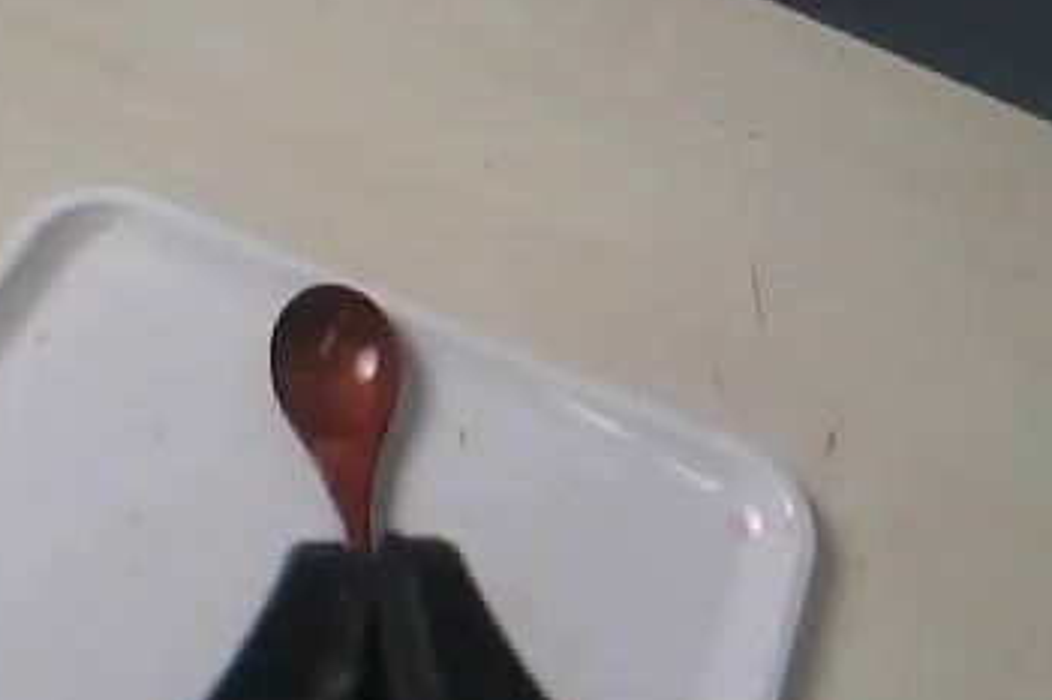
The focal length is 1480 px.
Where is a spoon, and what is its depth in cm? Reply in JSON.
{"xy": [338, 350], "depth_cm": 44.7}
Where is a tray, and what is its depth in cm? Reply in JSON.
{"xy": [31, 569], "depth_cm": 41.1}
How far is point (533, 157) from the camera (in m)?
0.52
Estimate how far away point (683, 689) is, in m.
0.41
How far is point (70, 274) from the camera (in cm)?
47.0
